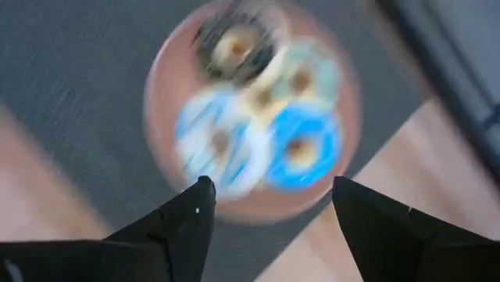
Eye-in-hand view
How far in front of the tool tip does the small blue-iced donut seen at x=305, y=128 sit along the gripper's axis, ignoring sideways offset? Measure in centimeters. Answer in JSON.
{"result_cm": 9.6}
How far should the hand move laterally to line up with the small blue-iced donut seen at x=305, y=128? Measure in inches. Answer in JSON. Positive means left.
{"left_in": -1.3}
